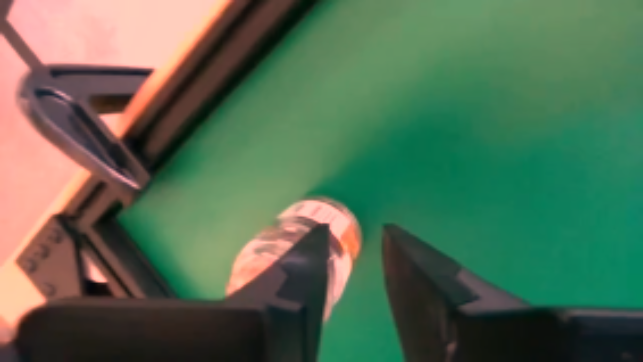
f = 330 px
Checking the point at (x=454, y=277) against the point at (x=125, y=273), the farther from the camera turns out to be the point at (x=125, y=273).
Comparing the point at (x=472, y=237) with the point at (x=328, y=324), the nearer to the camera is the point at (x=472, y=237).
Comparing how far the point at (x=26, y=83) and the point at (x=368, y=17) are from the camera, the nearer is the point at (x=368, y=17).
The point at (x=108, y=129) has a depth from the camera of 16.0 cm.
